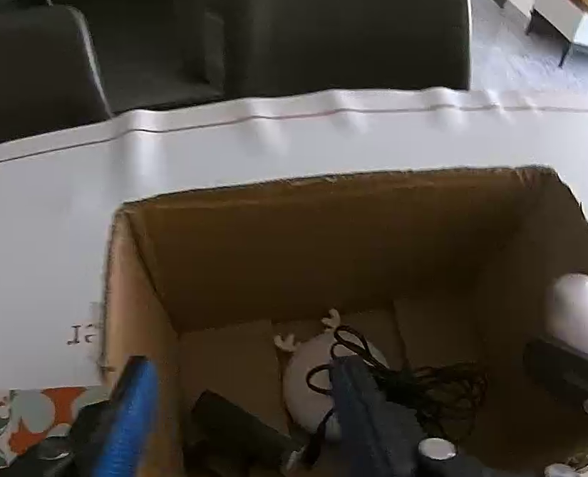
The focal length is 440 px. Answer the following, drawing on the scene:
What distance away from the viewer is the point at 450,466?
69mm

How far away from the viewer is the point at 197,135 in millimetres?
438

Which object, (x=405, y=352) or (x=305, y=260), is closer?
(x=305, y=260)

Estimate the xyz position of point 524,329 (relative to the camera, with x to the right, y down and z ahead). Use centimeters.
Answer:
(15.4, 5.8, 25.7)

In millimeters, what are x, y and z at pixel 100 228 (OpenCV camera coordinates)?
(-173, -10, 366)

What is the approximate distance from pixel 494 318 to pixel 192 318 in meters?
0.21

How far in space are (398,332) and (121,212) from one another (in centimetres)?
21.6

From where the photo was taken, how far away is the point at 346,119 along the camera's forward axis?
1.513 feet

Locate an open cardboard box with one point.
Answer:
(142, 313)

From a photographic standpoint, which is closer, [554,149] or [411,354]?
[411,354]

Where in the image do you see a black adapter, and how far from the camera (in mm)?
[235,441], 244 mm

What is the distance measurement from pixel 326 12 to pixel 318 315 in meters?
0.47

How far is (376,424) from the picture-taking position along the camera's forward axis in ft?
0.28

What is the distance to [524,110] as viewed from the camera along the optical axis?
19.89 inches

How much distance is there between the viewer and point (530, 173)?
0.702 ft

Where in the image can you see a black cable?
(427,384)

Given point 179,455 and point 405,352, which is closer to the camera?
point 179,455

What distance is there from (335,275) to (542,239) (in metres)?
0.13

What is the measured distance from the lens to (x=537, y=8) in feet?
6.73

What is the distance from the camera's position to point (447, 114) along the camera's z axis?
1.573ft
